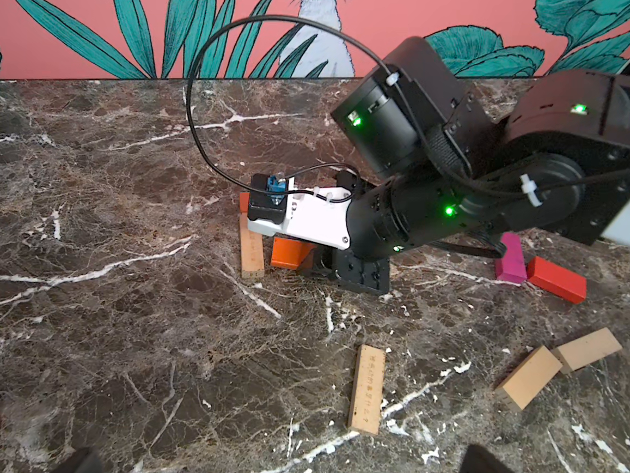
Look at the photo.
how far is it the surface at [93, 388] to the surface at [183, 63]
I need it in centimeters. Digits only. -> 47.0
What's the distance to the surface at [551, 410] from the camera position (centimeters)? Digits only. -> 38.9
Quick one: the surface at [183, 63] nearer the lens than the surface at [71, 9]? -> Nope.
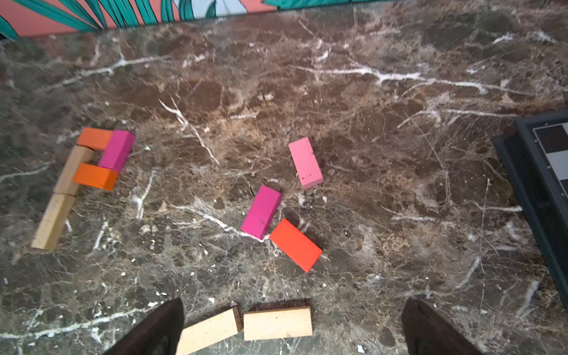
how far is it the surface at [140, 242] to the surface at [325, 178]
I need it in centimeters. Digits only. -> 26.9
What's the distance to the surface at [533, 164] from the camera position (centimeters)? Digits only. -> 22.7
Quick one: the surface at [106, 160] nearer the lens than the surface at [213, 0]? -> Yep.
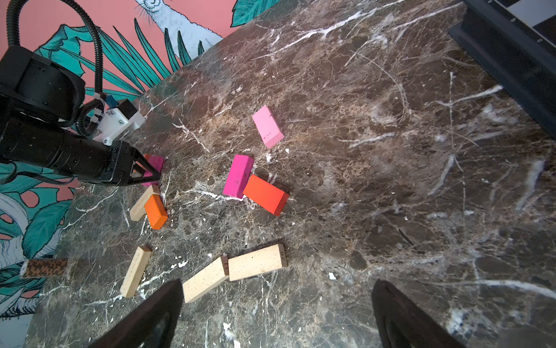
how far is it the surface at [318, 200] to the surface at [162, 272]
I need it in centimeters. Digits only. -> 28.5
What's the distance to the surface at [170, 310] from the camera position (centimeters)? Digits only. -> 8.5
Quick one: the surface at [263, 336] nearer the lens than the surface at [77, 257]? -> Yep.
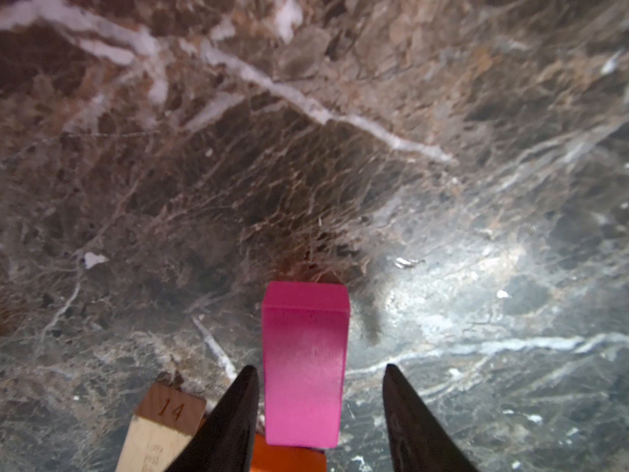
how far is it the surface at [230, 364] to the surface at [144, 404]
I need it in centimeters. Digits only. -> 3.6
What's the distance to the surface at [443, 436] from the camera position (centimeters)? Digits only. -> 6.4
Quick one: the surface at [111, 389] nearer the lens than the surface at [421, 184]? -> Nope.
